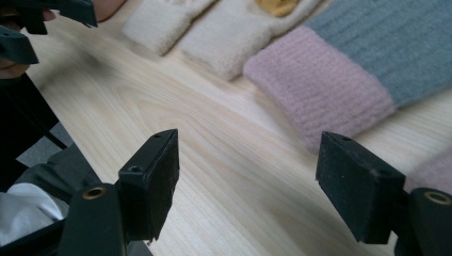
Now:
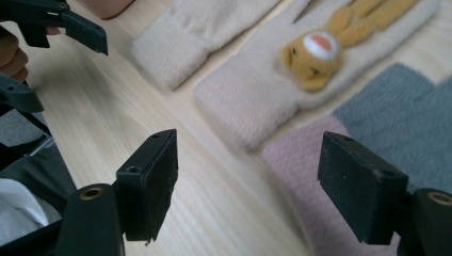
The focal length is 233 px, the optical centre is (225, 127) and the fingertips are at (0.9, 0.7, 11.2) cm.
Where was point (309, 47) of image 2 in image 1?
out of view
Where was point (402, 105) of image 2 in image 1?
[363, 5]
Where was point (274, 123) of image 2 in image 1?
[251, 46]
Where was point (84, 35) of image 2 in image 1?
[75, 9]
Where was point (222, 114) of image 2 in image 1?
[204, 51]
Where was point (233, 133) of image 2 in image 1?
[216, 62]
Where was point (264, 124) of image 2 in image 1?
[243, 48]
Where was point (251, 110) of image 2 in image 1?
[229, 41]
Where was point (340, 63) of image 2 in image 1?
out of view
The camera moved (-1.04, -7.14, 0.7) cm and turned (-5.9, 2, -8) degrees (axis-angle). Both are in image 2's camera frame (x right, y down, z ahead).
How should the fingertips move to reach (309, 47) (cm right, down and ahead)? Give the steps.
Same point in image 1: out of view, so can't triangulate
Depth by eye ~ 15.9 cm
Right of the camera = (x - centre x) * depth / focal length = (309 - 225) * 15.9 / 233 = 5.7 cm
Down from the camera = (y - centre y) * depth / focal length = (47 - 127) * 15.9 / 233 = -5.5 cm
Offset = (right, down, depth) - fingertips = (5.7, -5.5, 15.9) - (0.9, 0.7, 11.2) = (4.8, -6.2, 4.7) cm
Would the fingertips close on that exact spot? no
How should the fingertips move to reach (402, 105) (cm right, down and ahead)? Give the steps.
Same point in image 1: (363, 5)
Lens distortion: small
With the camera's turn undone = (363, 5) rotated by (5.9, -2, 8) degrees = (377, -3)
Disparity in y = -3 - 105 = -108 px
Pixels from centre = -3 - 127 = -130 px
Depth = (focal length * move down - pixels from centre * move ahead) / disparity = (233 * (-7.14) - (-130) * 0.7) / (-108) = (-1663.62 - (-91)) / (-108) = -1572.62 / (-108) = 14.6 cm
Right of the camera = (x - centre x) * depth / focal length = (402 - 225) * 14.6 / 233 = 11.1 cm
Down from the camera = (y - centre y) * depth / focal length = (105 - 127) * 14.6 / 233 = -1.4 cm
Offset = (right, down, depth) - fingertips = (11.1, -1.4, 14.6) - (0.9, 0.7, 11.2) = (10.2, -2.1, 3.4) cm
Would the fingertips close on that exact spot? no
